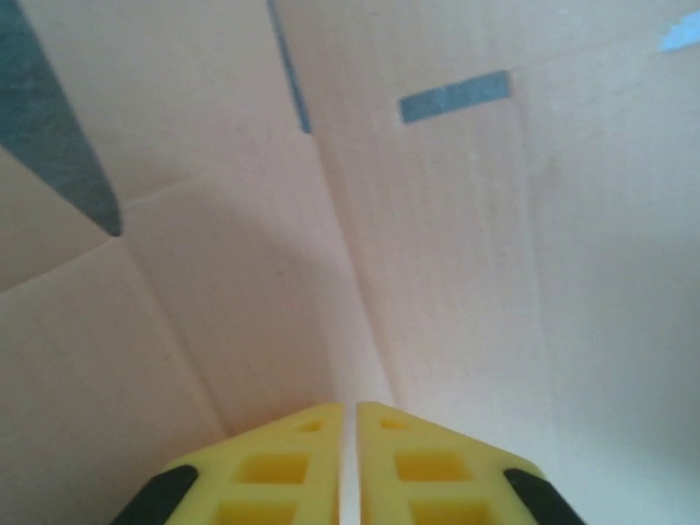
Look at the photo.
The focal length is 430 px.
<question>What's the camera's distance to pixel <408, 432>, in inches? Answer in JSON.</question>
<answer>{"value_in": 3.0}</answer>
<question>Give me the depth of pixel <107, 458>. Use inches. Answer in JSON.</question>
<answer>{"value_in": 2.8}</answer>
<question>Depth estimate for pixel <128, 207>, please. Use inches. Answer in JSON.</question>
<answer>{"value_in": 2.9}</answer>
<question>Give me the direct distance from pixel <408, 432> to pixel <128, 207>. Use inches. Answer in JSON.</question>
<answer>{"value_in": 2.5}</answer>
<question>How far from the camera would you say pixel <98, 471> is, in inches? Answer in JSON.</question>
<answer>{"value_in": 2.8}</answer>
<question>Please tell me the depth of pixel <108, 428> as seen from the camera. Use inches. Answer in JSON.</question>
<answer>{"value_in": 2.8}</answer>
